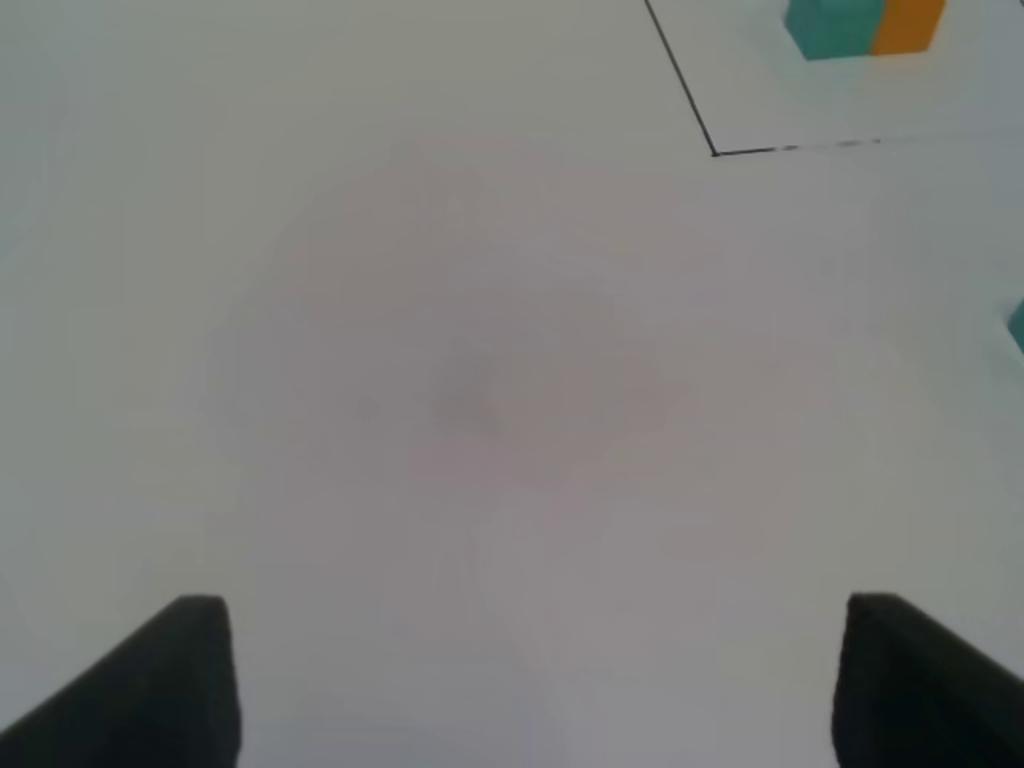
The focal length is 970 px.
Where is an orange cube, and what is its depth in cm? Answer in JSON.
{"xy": [908, 24], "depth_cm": 55.4}
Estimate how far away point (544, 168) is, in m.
0.50
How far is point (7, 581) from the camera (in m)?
0.35
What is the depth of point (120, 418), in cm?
39.8
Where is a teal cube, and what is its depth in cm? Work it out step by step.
Location: (826, 28)
Opposite edges: (788, 30), (877, 30)
Apparent size = 877 - 788 = 89 px
Actual size ≈ 5.0 cm
Depth = focal length × actual size / apparent size = 970 × 5.0 / 89 = 54.5 cm
